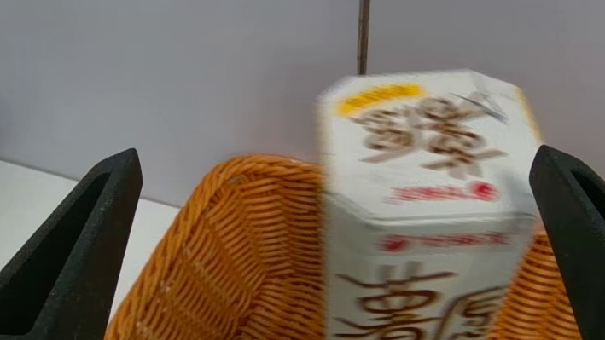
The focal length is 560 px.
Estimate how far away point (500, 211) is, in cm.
14.5
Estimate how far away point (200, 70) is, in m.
0.321
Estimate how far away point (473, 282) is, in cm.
16.4
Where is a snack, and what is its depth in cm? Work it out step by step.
Location: (427, 134)
Endpoints: (325, 272), (517, 266)
Apparent size = √((517 - 325)² + (272 - 266)²) = 192 px
Actual size ≈ 5.7 cm
Depth = focal length · actual size / apparent size = 560 · 5.7 / 192 = 16.6 cm
